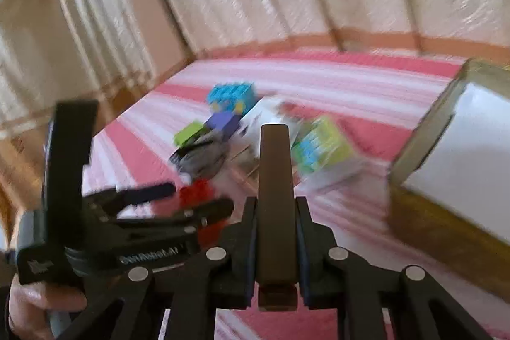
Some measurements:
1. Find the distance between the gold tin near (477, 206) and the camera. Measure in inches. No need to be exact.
Maybe 5 in.
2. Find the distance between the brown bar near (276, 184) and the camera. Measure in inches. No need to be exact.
Maybe 4 in.
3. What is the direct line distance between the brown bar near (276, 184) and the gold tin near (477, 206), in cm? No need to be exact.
Approximately 15 cm.
